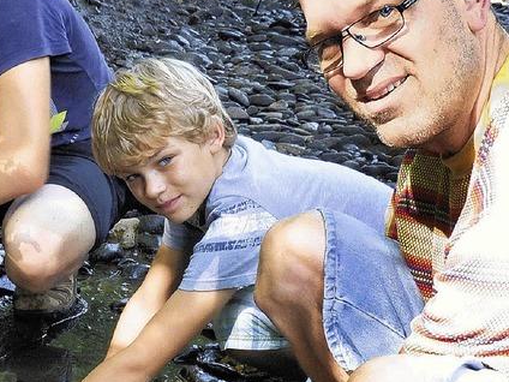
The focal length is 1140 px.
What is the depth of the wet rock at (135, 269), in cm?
390.2
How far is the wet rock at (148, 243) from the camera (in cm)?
414.1
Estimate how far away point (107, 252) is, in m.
3.996
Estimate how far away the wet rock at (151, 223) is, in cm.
425.2
